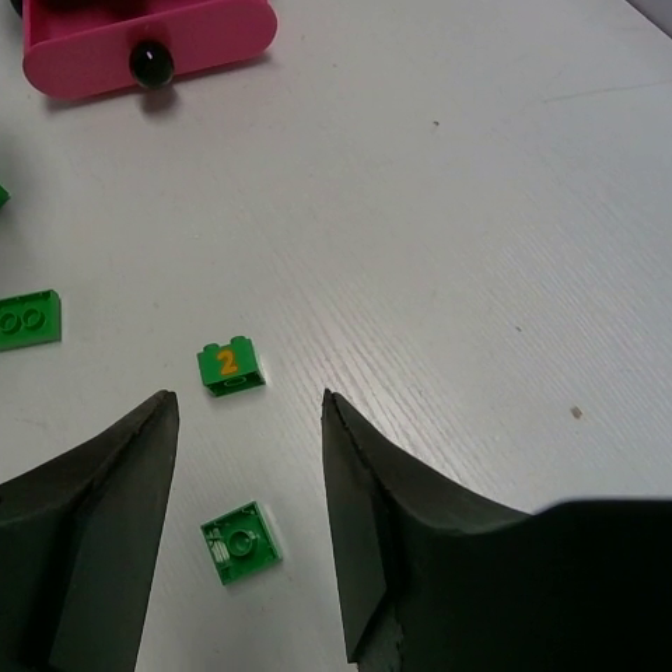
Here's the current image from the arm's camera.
Quick check: width of the black round knob near 151,66? I need it in centimeters.
2.9
Measure how far the black round knob near 151,66 and the green lego near 11,322 are from each other. I need it in centimeters.
19.6
Work out how far the green lego near 11,322 is from the camera's viewpoint. I need it in centimeters.
35.7
Please report the distance between the lens and the black round knob near 151,66. I need it in centimeters.
36.9
